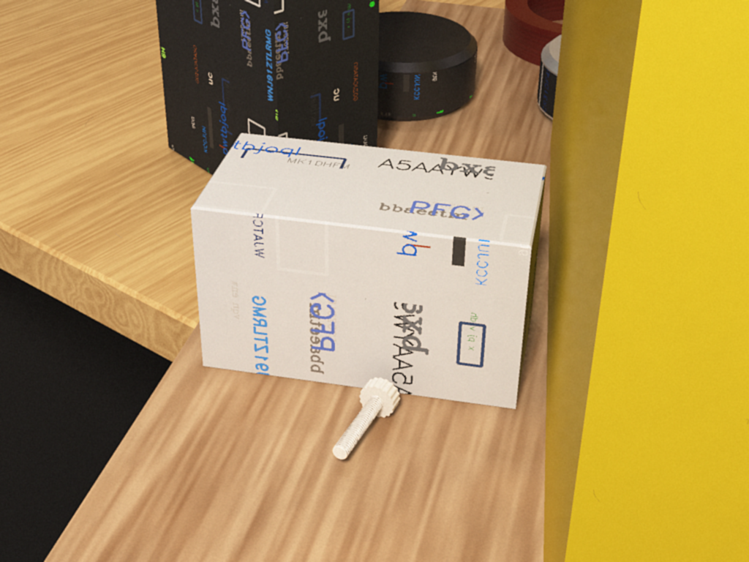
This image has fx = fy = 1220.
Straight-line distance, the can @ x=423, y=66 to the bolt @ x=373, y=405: 26.4 centimetres.
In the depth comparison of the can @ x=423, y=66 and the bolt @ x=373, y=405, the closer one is the bolt.
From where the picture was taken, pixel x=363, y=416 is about 45.3 centimetres away.
